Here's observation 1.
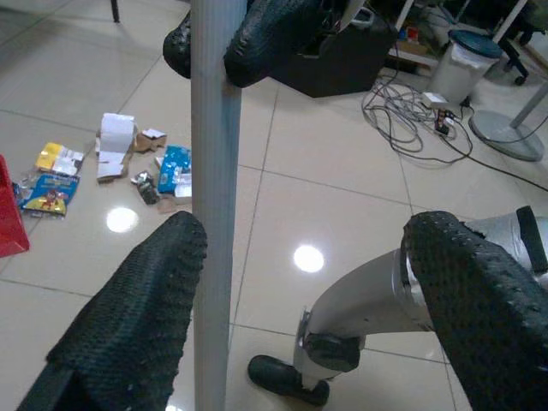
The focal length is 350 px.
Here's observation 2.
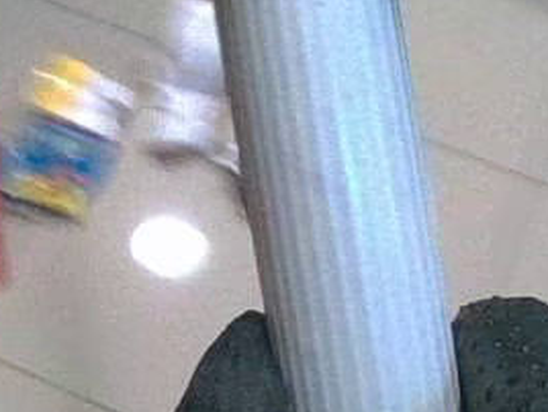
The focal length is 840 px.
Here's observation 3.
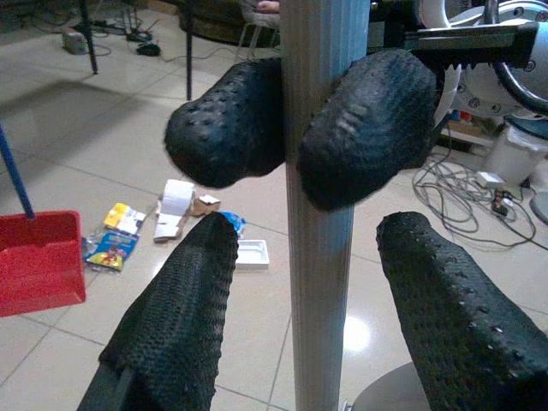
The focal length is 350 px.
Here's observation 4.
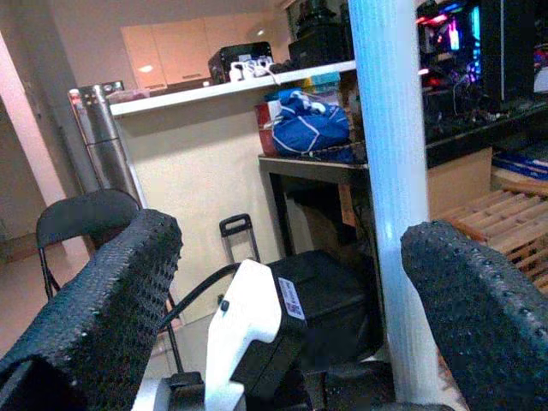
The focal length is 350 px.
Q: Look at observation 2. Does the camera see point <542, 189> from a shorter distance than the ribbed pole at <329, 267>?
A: No
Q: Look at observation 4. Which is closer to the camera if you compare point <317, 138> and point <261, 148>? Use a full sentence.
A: From the camera's viewpoint, the closer of point <317, 138> and point <261, 148> is point <317, 138>.
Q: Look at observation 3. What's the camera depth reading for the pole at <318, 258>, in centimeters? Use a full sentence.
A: The pole at <318, 258> appears at a camera distance of 11.1 centimeters.
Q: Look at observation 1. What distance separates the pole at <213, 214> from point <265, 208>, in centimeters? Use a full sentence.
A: Taking depth into account, the pole at <213, 214> and point <265, 208> are 97.4 centimeters apart.
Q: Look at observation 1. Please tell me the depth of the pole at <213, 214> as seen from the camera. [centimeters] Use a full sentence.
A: The pole at <213, 214> sits 17.0 centimeters from the camera.
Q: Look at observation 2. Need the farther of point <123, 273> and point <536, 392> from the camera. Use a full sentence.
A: When point <123, 273> and point <536, 392> are compared by camera distance, the farther is point <123, 273>.
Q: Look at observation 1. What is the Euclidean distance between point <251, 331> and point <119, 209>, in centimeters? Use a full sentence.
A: The straight-line distance between point <251, 331> and point <119, 209> is 51.8 centimeters.
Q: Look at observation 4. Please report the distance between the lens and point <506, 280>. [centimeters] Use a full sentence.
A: Relative to the camera, point <506, 280> sits at a depth of 6.8 centimeters.
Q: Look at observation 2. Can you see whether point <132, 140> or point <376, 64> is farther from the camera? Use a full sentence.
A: Seen from the camera, of point <132, 140> and point <376, 64> the further one is point <132, 140>.
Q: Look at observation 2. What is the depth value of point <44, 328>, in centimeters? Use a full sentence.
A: Point <44, 328> lies at roughly 95.4 centimeters from the camera.
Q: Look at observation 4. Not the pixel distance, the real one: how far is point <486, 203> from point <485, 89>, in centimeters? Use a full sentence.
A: From point <486, 203> to point <485, 89> it is 39.3 centimeters.
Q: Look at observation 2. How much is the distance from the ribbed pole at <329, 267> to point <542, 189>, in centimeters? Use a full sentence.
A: As the crow flies, the ribbed pole at <329, 267> to point <542, 189> is 115.0 centimeters.
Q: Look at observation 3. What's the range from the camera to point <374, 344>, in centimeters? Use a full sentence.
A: In camera coordinates, point <374, 344> has a depth of 99.9 centimeters.
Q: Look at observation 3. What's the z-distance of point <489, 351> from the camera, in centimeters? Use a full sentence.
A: The estimated depth of point <489, 351> from the camera is 5.6 centimeters.
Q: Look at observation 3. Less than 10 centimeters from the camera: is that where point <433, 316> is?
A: Yes
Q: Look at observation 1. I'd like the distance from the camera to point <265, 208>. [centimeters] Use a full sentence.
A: From the lens, point <265, 208> is about 114.4 centimeters away.
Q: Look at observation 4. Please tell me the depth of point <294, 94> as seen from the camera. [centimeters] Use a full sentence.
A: Point <294, 94> has a depth from the camera of 135.6 centimeters.
